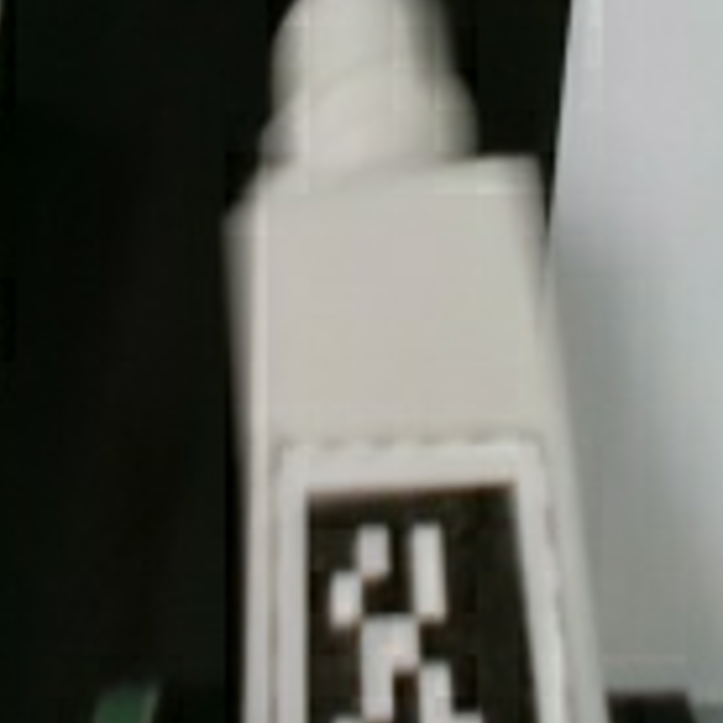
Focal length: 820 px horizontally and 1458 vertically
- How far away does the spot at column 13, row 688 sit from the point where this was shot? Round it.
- Estimated at 10 centimetres.
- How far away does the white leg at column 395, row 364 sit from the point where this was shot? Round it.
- Estimated at 8 centimetres.
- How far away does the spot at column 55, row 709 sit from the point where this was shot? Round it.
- Estimated at 10 centimetres.
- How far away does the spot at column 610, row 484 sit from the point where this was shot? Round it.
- Estimated at 11 centimetres.
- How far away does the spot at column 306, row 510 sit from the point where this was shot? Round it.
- Estimated at 8 centimetres.
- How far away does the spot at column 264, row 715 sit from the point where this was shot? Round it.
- Estimated at 7 centimetres.
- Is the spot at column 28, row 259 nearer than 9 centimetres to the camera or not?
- No.
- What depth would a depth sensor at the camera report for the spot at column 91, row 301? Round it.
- Depth: 12 centimetres.
